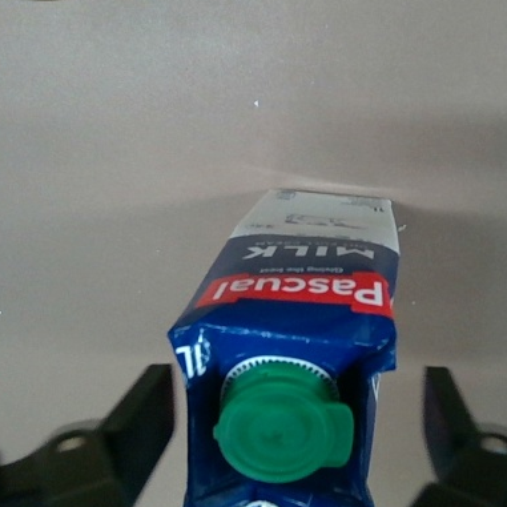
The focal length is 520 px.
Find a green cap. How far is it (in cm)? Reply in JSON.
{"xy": [280, 427], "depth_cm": 13.0}
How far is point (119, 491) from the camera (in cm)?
8.7
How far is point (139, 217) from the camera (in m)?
0.326
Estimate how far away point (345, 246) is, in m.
0.195
